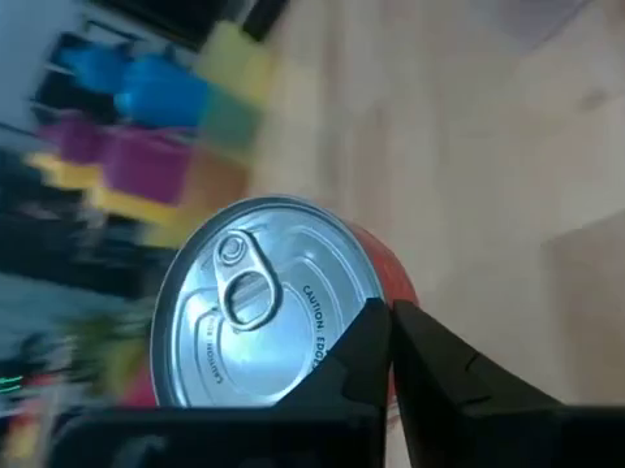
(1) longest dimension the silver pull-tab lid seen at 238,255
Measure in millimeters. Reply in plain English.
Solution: 32mm, roughly.
